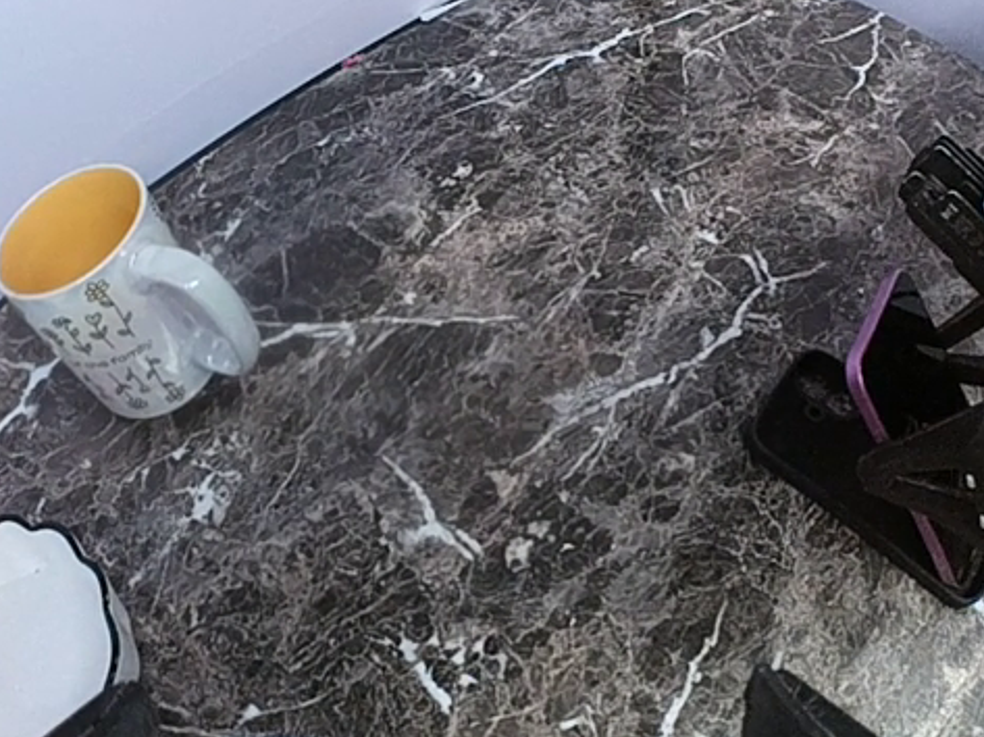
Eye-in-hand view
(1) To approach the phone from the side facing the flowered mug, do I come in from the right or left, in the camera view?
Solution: left
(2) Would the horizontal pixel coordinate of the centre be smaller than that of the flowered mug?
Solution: no
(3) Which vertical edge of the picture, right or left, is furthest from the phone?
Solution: left
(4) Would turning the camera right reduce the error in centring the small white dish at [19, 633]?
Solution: no
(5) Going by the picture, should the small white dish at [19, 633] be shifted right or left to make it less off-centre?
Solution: right
